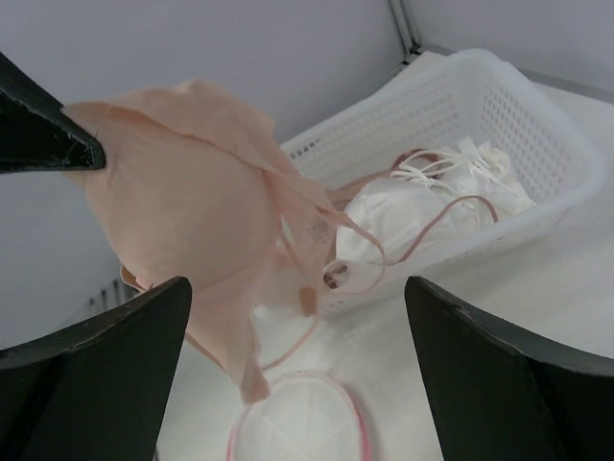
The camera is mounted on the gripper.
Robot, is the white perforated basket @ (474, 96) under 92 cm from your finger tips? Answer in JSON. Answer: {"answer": true}
